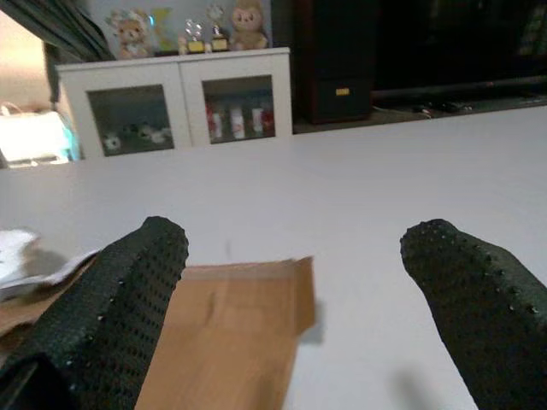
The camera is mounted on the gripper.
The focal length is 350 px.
### Measure how far point (32,261) and point (185,379) are from each other.
A: 68.7 centimetres
B: 19.1 centimetres
C: 10.1 centimetres
D: 36.2 centimetres
B

### Farther one, point (366,358) or point (32,261)?
A: point (32,261)
B: point (366,358)
A

### Report the depth value at point (341,326).
A: 10.4 centimetres
B: 105.6 centimetres
C: 22.5 centimetres
D: 48.8 centimetres
C

### So how far away from us is point (352,303) in this picture?
A: 24.3 centimetres
B: 42.6 centimetres
C: 13.9 centimetres
D: 74.7 centimetres
A

### Which one's further back, point (253,341) or point (474,271)?
A: point (253,341)
B: point (474,271)
A

### Find the distance between point (341,326) and point (366,358). In centimetres, please.
2.8 centimetres.

### What depth does the camera see point (185,379) at?
A: 19.3 centimetres
B: 9.0 centimetres
A

### Find the real distance, not the image one, between point (253,341) and point (352,303).
A: 39.3 centimetres
B: 13.1 centimetres
C: 7.6 centimetres
D: 22.7 centimetres
C

